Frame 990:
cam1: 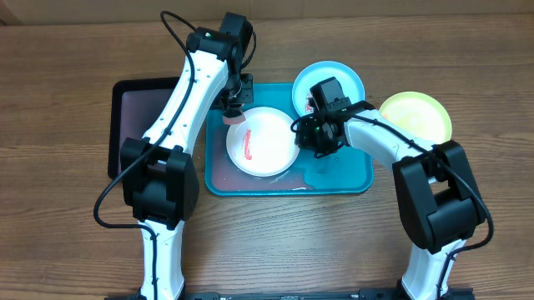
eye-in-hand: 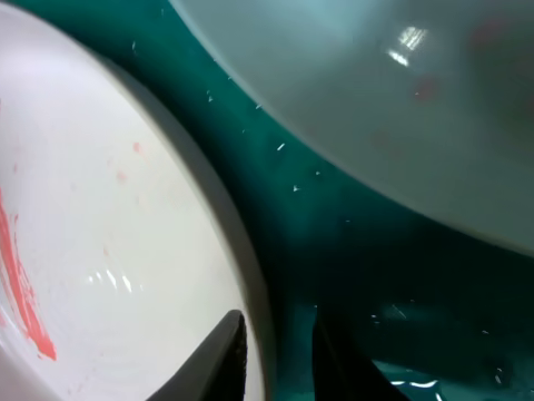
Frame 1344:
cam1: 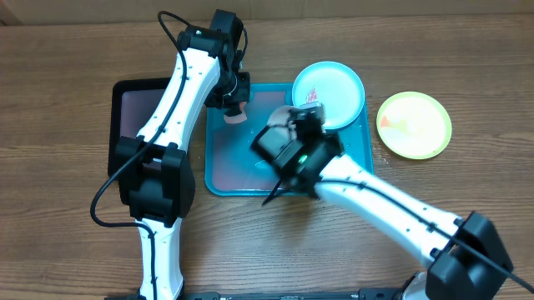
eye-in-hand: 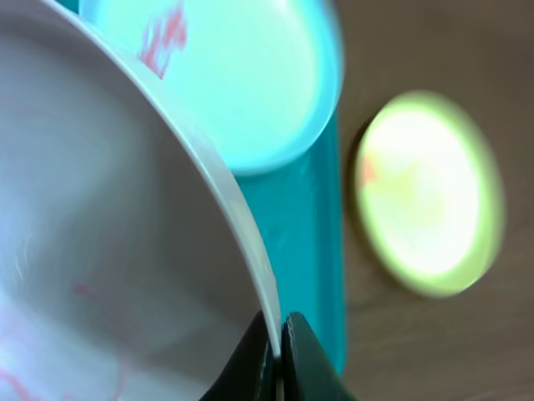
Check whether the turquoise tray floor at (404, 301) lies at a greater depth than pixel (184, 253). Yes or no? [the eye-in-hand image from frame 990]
No.
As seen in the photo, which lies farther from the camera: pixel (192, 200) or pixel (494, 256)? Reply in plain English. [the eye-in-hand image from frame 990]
Of pixel (192, 200) and pixel (494, 256), the one sitting further away is pixel (192, 200).
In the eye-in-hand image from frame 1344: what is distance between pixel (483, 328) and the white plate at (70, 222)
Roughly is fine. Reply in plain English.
Going straight from pixel (483, 328) to the white plate at (70, 222) covers 38 centimetres.
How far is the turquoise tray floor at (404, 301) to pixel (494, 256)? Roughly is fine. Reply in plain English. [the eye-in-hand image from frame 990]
In the real scene, the turquoise tray floor at (404, 301) and pixel (494, 256) are separated by 2 centimetres, point to point.
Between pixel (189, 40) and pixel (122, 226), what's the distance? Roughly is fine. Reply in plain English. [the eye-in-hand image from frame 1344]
The real-world distance between pixel (189, 40) and pixel (122, 226) is approximately 18 centimetres.
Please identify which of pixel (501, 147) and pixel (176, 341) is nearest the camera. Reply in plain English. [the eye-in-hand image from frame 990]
Of pixel (501, 147) and pixel (176, 341), nearest the camera position is pixel (501, 147).
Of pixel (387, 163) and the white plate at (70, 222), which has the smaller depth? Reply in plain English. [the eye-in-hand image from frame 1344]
For pixel (387, 163) versus the white plate at (70, 222), closer to the camera is the white plate at (70, 222).
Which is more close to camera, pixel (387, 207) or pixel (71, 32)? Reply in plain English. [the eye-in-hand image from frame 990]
Comparing how far pixel (387, 207) and pixel (71, 32) are from the camera, the nearer is pixel (387, 207).
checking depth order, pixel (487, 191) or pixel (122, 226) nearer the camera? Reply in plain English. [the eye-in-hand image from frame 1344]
Looking at pixel (487, 191) and pixel (122, 226), the camera sits closer to pixel (122, 226).
